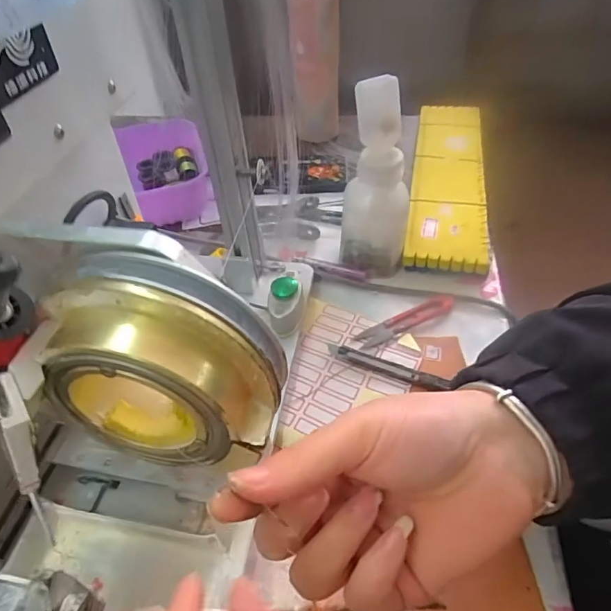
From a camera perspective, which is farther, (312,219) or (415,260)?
(312,219)

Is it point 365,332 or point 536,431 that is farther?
point 365,332

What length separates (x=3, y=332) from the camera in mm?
181

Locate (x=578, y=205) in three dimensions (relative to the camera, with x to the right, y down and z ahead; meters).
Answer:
(1.115, -0.414, 1.932)

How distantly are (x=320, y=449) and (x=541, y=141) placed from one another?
1.93 m

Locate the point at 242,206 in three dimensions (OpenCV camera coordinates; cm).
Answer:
(-5.2, -8.2, 37.7)

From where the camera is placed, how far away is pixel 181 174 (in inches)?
23.22

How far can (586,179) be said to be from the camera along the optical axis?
1881mm

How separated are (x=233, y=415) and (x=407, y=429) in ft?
0.26

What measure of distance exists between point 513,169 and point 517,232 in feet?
0.87

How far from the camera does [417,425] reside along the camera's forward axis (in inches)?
7.84

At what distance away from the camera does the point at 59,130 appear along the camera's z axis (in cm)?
27.4

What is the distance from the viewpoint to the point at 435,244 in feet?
1.54

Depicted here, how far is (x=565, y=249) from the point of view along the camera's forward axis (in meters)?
1.99

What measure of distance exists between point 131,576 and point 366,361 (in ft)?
0.73

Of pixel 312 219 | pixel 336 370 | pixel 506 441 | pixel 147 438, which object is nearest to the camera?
pixel 506 441

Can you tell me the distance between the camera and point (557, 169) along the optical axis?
185.1cm

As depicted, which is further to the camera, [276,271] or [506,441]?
[276,271]

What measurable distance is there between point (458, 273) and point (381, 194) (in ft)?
0.38

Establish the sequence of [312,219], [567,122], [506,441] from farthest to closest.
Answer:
[567,122] > [312,219] > [506,441]

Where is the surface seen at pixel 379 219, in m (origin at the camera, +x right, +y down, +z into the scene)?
(0.068, -0.081, 0.431)

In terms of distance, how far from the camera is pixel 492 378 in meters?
0.23

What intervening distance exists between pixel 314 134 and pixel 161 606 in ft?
1.88
